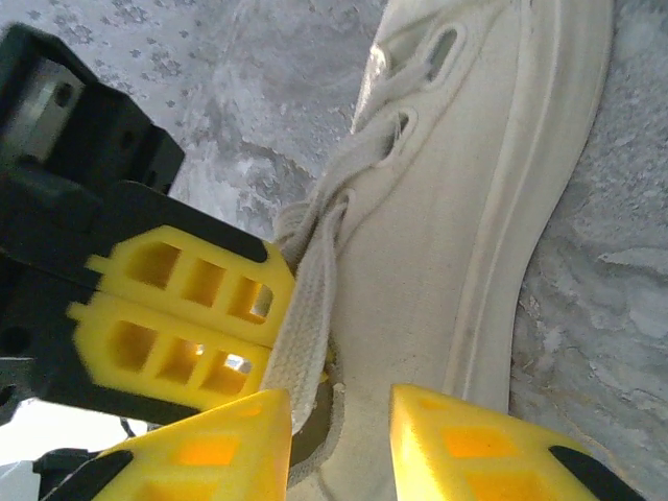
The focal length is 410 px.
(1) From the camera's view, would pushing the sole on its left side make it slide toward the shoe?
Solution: No
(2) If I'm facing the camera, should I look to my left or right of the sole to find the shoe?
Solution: Right
